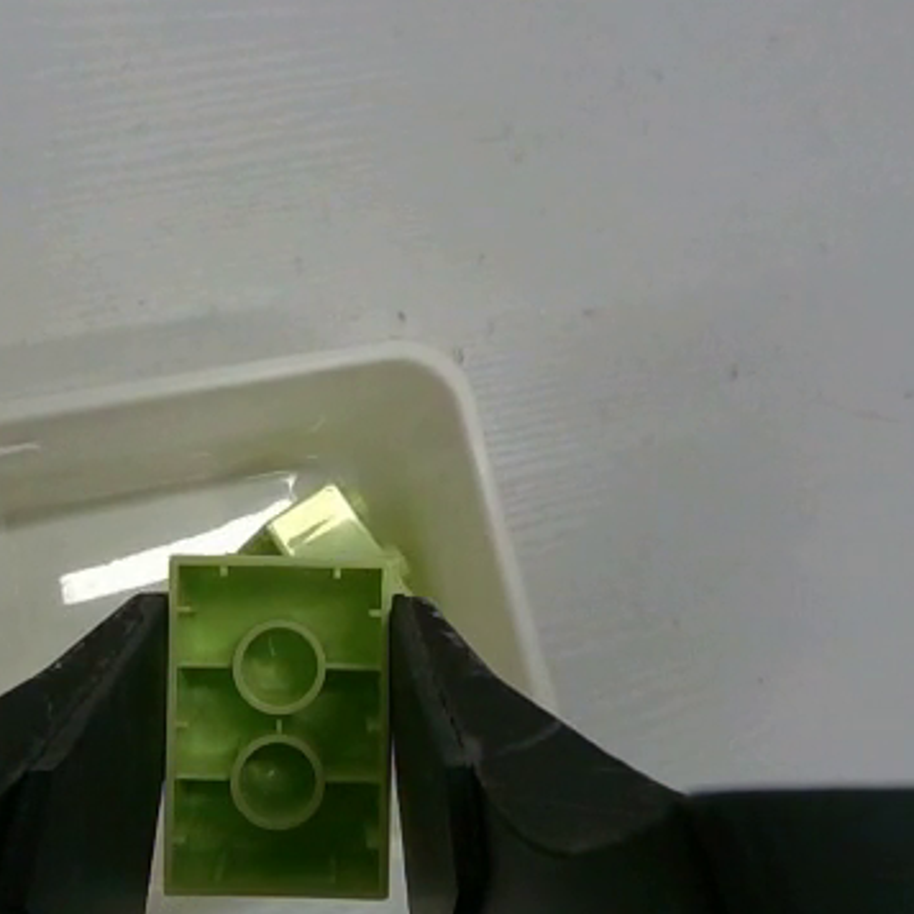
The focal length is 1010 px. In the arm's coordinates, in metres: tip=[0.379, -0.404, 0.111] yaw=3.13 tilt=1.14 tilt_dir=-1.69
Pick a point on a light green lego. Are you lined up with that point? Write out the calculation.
Light green lego: pixel (272, 725)
Going straight down, the gripper lands at: (297, 617)
Offset right in the image ≈ -0.005 m
Offset up in the image ≈ -0.016 m
Image right, in the arm's axes = (cos(yaw), sin(yaw)) = (cos(3.13), sin(3.13)) = (-1.000, 0.012)
Image up, in the arm's axes = (-sin(yaw), cos(yaw)) = (-0.012, -1.000)
Move = offset right × image right + offset up × image up = -0.005 × (-1.000, 0.012) + (-0.016) × (-0.012, -1.000) = (0.005, 0.016) m
Target = tip + move = (0.379, -0.404) + (0.005, 0.016) = (0.384, -0.388) m
Distance to move = √(0.005² + 0.016²) = 0.017 m
Lined up (within 0.02 m)? 0.017 < 0.02, so yes
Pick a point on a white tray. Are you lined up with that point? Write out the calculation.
White tray: pixel (485, 495)
Going straight down, the gripper lands at: (297, 617)
Offset right in the image ≈ 0.045 m
Offset up in the image ≈ 0.031 m
Image right, in the arm's axes = (cos(yaw), sin(yaw)) = (cos(3.13), sin(3.13)) = (-1.000, 0.012)
Image up, in the arm's axes = (-sin(yaw), cos(yaw)) = (-0.012, -1.000)
Move = offset right × image right + offset up × image up = 0.045 × (-1.000, 0.012) + 0.031 × (-0.012, -1.000) = (-0.045, -0.030) m
Target = tip + move = (0.379, -0.404) + (-0.045, -0.030) = (0.334, -0.434) m
Distance to move = √((-0.045)² + (-0.030)²) = 0.054 m
Lined up (within 0.02 m)? 0.054 ≥ 0.02, so no
